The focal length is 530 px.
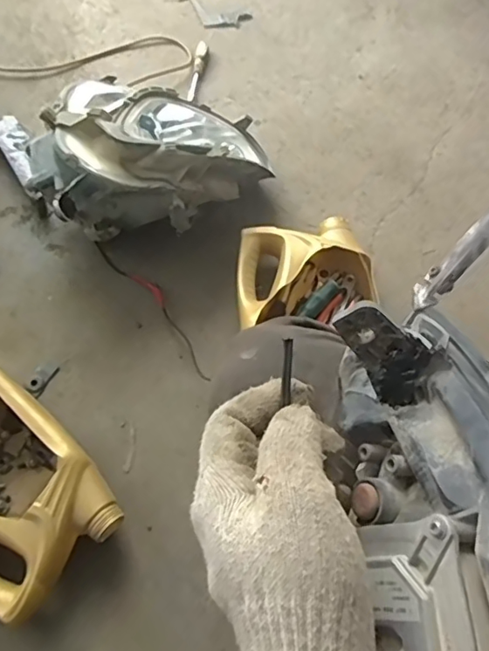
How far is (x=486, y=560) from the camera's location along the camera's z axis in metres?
0.201

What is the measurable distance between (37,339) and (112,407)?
16.9 centimetres

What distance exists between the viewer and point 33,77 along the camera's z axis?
1119 mm

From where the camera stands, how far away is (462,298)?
89.0 cm

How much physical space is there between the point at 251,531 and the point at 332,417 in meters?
0.153

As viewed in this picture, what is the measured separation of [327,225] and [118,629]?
0.646m

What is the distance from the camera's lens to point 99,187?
783 mm

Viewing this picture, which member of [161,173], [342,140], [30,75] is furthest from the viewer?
[30,75]

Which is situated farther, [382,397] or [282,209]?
[282,209]

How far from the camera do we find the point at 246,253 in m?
0.838

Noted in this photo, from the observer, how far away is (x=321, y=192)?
0.966m

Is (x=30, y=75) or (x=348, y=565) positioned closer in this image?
(x=348, y=565)

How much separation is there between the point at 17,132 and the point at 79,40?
0.322m

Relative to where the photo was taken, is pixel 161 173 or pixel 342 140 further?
pixel 342 140

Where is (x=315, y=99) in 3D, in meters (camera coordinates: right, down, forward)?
(0.143, -0.447, 1.075)

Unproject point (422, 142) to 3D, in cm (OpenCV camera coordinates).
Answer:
(33.4, -34.0, 100.2)

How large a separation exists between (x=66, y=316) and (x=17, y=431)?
194 mm

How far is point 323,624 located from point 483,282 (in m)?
0.796

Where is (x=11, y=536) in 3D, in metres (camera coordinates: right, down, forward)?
(-0.282, 0.257, 0.647)

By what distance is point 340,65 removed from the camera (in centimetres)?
112.0

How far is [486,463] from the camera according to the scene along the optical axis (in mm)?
219

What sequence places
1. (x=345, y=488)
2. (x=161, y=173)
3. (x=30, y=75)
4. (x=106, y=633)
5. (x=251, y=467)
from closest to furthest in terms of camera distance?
(x=251, y=467)
(x=345, y=488)
(x=106, y=633)
(x=161, y=173)
(x=30, y=75)

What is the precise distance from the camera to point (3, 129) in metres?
0.988
